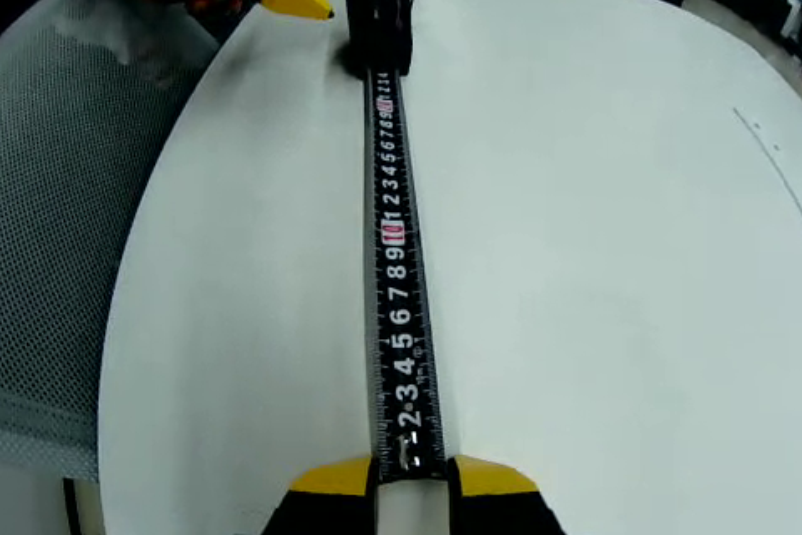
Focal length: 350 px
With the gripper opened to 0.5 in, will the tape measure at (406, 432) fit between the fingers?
No
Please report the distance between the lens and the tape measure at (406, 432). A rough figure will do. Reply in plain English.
The tape measure at (406, 432) sits 12 cm from the camera.
